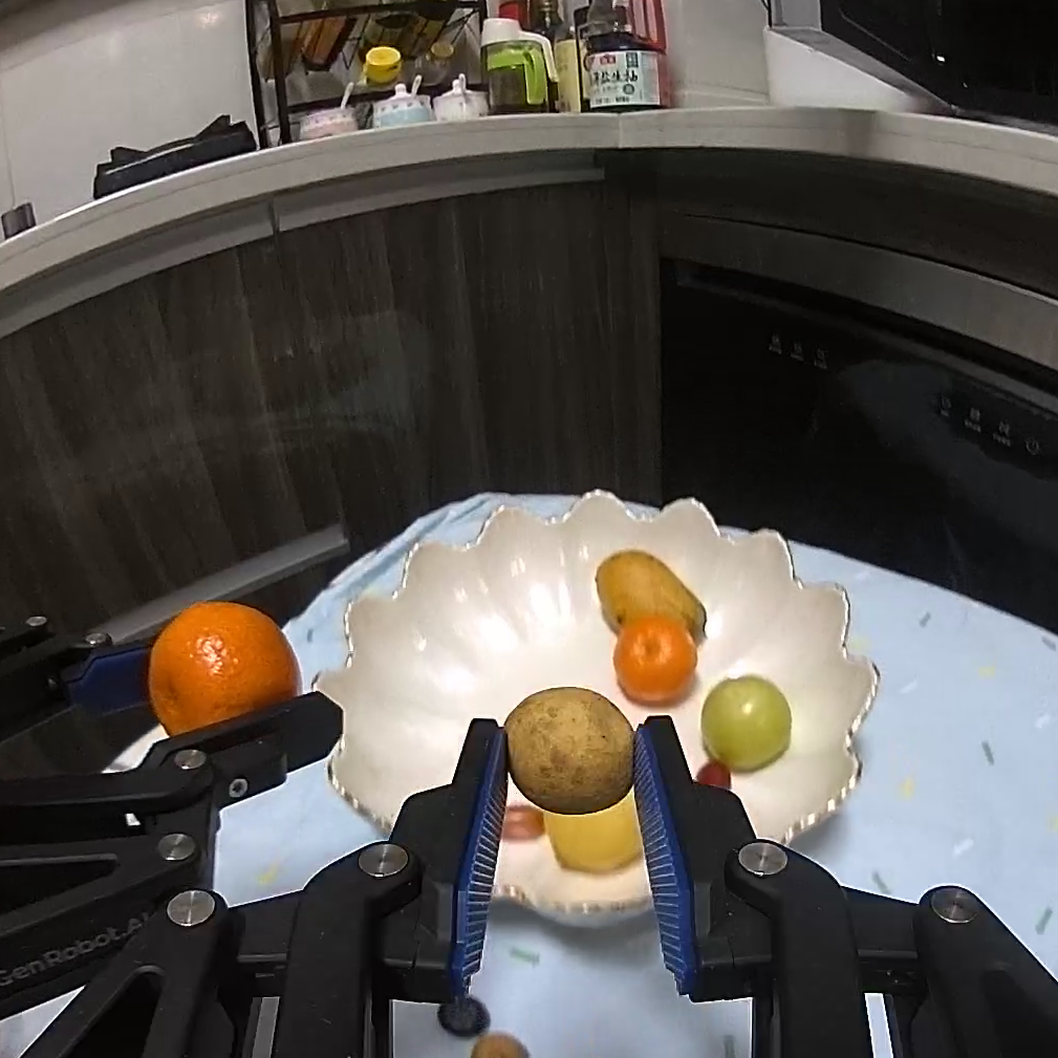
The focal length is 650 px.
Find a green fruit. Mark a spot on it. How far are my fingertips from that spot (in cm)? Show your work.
Where the fingertips would meet: at (573, 746), depth ≈ 12.9 cm
Green fruit: at (748, 713), depth ≈ 30.4 cm
Ahead = object depth - fingertip depth = 30.4 - 12.9 = 17.5 cm
Right of the fingertips ≈ 8.7 cm
Down from the fingertips ≈ 3.5 cm
Straight-line distance = sqrt(ahead^2 + right^2 + down^2) = sqrt(17.5^2 + 8.7^2 + 3.5^2) = 19.9 cm
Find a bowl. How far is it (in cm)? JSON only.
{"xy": [486, 623], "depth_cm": 40.8}
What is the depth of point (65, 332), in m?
0.396
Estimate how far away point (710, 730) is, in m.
0.317
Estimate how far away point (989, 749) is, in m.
0.310
